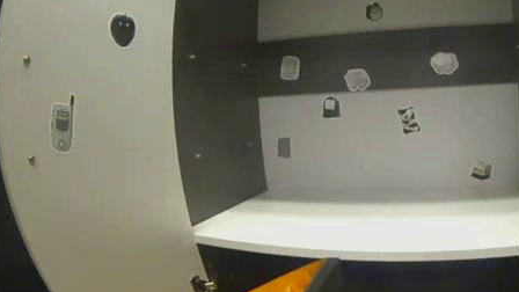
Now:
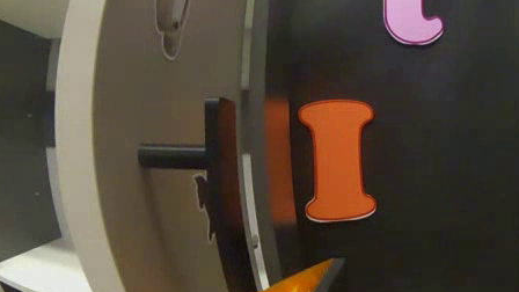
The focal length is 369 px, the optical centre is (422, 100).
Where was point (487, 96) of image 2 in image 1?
out of view
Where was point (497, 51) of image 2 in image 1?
out of view
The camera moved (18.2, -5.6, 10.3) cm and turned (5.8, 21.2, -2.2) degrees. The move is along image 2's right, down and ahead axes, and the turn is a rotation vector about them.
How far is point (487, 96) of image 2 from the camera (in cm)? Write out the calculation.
Match in image 1: out of view, so can't triangulate
Estimated depth ≈ 94.4 cm
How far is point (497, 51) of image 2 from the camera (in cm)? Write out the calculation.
Match in image 1: out of view, so can't triangulate
Estimated depth ≈ 96.1 cm
